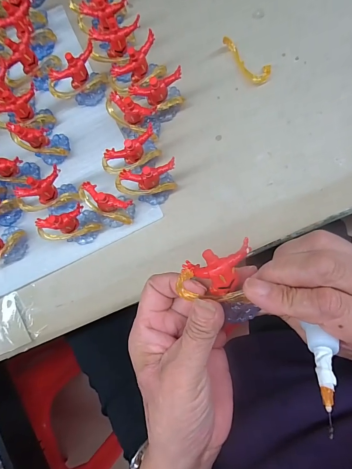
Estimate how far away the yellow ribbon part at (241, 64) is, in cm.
28.7
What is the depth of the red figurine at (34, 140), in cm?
28.0
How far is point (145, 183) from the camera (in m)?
0.255
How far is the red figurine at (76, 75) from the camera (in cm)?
28.8
